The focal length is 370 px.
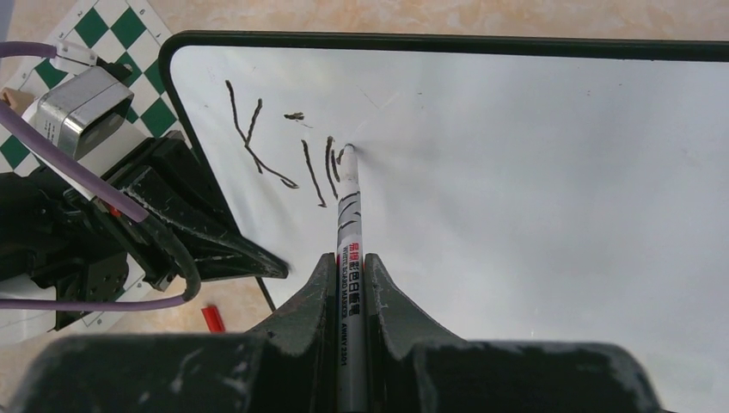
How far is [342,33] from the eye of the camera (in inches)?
5.70

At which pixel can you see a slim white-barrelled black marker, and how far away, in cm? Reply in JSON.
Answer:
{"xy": [348, 215], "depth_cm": 14.4}

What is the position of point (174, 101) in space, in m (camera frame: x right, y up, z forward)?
(-0.096, 0.054, 0.186)

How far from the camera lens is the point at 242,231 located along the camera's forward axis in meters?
0.262

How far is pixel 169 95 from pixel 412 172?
4.99 inches

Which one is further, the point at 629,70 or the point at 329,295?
the point at 629,70

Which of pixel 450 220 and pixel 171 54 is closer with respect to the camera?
pixel 171 54

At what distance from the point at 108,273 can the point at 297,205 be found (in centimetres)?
19.7

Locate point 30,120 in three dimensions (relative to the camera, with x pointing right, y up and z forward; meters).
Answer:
(-0.167, 0.044, 0.184)

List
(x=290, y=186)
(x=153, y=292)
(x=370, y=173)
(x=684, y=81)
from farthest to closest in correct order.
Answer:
1. (x=153, y=292)
2. (x=290, y=186)
3. (x=370, y=173)
4. (x=684, y=81)

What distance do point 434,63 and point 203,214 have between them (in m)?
0.184

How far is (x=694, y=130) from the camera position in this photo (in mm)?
137

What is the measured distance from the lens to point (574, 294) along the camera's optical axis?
0.223 meters

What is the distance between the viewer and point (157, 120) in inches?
16.72

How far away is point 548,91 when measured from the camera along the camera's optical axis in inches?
5.49

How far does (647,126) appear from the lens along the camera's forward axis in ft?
0.458

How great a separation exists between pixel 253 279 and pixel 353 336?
0.342 metres

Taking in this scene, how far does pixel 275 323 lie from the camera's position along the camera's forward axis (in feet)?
0.254
